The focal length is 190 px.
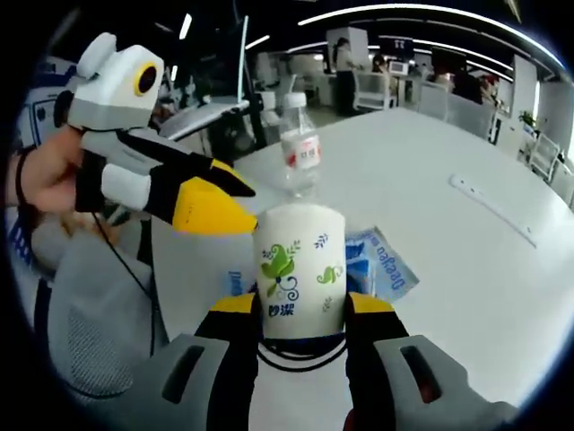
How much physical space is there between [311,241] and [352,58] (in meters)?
3.377

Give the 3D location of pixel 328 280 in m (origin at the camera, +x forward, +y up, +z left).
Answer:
(0.103, -0.040, -0.019)

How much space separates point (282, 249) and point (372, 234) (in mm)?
164

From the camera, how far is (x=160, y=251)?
280 mm

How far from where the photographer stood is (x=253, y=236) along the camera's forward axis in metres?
0.130

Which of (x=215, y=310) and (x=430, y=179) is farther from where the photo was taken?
(x=430, y=179)

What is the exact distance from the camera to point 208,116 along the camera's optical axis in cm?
37.6

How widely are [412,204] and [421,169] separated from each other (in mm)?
144

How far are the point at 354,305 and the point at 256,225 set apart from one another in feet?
0.257

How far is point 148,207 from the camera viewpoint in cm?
7.7

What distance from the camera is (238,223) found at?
0.101 meters

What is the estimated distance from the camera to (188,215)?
0.286 ft

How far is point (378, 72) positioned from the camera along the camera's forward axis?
1.814 meters

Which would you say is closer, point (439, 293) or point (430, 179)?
point (439, 293)

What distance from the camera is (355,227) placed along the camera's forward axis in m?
0.271

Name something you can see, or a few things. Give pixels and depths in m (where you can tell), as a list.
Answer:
- clear water bottle (300,148)
- white table (430,171): 0.354 m
- white paper cup (299,269): 0.102 m
- blue packet (381,265): 0.200 m

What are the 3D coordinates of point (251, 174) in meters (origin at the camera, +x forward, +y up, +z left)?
(0.425, 0.082, 0.102)

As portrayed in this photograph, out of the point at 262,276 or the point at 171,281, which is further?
the point at 171,281
